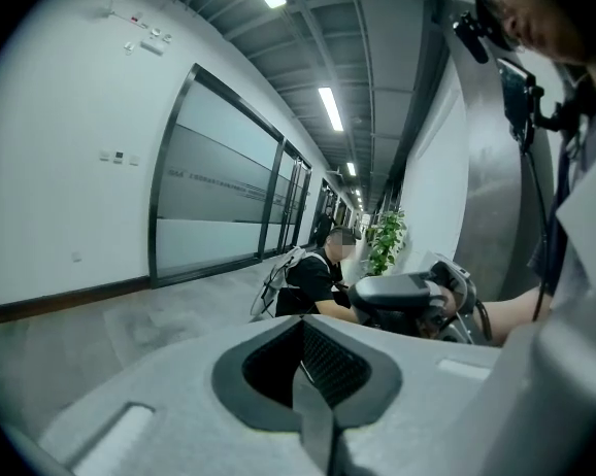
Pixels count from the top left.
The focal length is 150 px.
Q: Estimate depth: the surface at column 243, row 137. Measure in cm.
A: about 211.7 cm
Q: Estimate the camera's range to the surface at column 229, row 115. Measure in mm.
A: about 1770 mm
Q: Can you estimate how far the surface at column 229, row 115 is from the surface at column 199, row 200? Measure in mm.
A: about 1256 mm
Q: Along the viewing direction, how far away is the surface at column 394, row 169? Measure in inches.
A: about 156.5 in
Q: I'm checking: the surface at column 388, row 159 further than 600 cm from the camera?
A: no
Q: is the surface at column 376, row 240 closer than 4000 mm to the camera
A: yes
